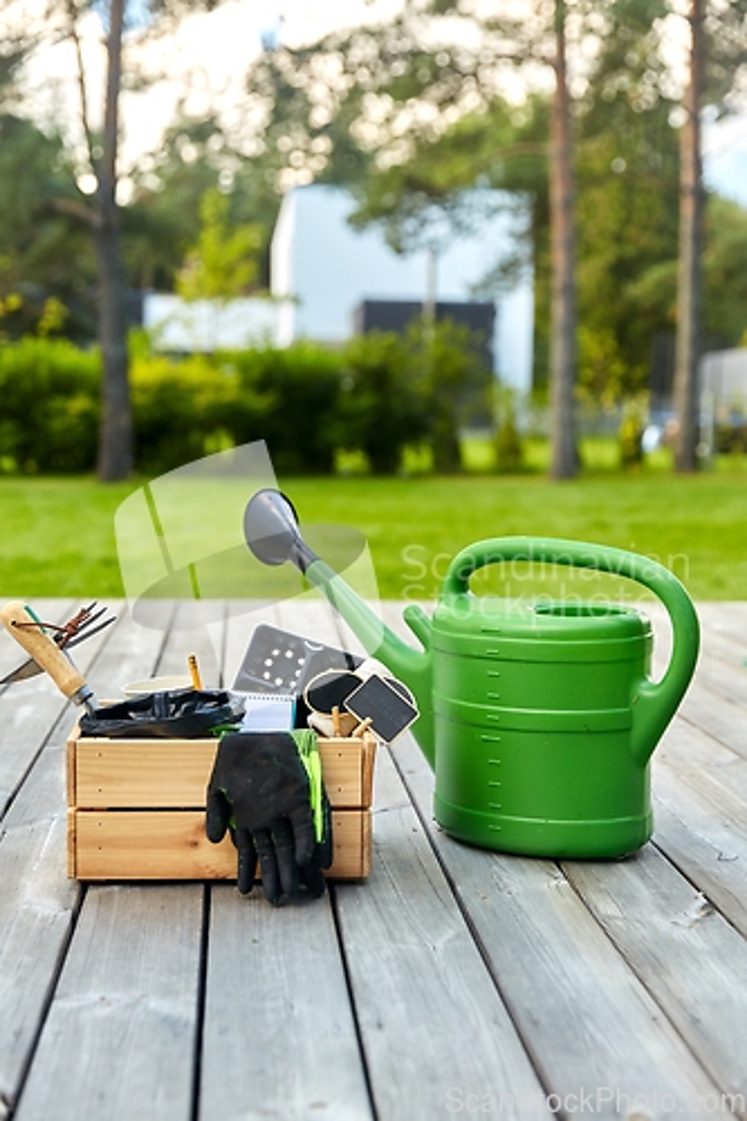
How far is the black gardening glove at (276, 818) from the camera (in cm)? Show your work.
Edges: (274, 732), (274, 905)
Physical span ~ 26.8 cm
Span in pixels = 905 - 732 = 173 px
Focal length ~ 1110 px
Depth = focal length * physical span / span in pixels = 1110 * 26.8 / 173 = 172.0 cm
